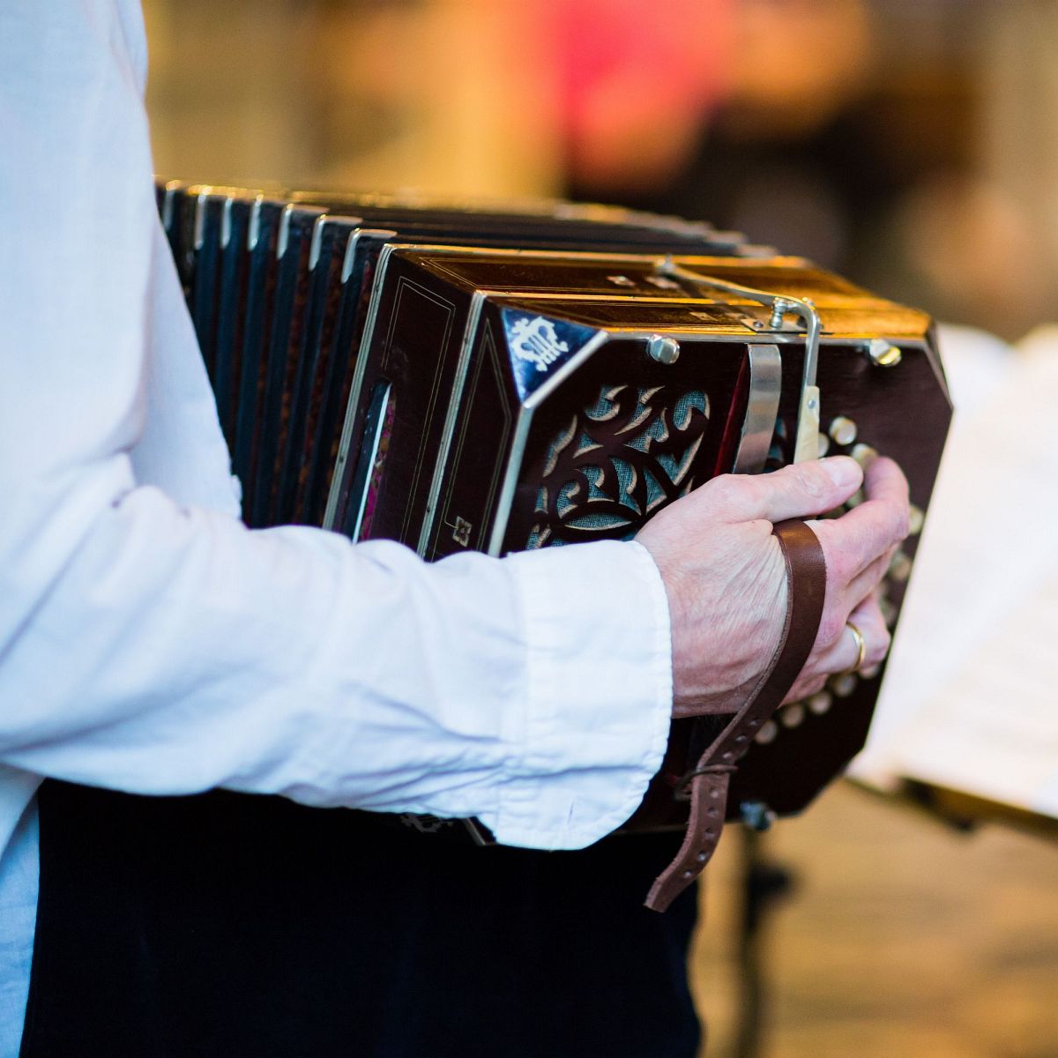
From where the picture was taken, the shirt cuff is about 33 inches away.
